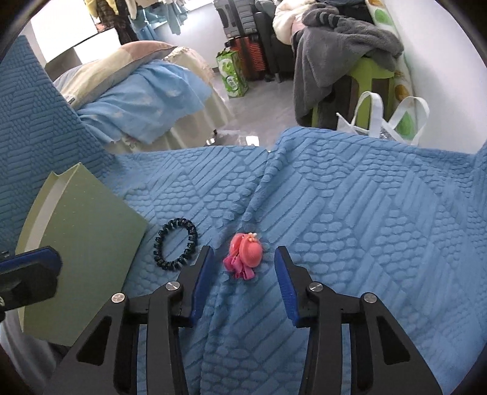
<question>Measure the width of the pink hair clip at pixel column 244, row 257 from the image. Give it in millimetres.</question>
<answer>25 mm.</answer>
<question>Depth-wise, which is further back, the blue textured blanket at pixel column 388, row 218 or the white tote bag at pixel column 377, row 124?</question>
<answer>The white tote bag.</answer>
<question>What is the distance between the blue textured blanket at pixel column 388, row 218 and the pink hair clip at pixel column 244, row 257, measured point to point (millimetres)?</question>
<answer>134 mm.</answer>
